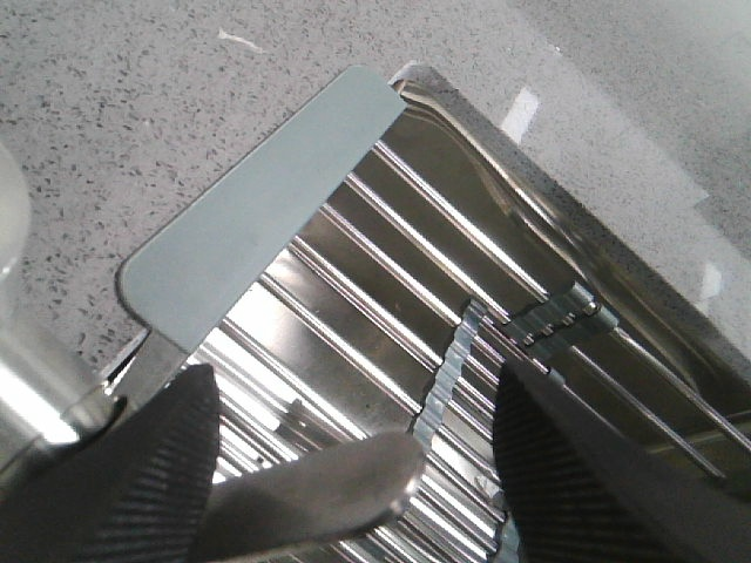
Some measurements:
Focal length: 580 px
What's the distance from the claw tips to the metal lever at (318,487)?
About 2.6cm.
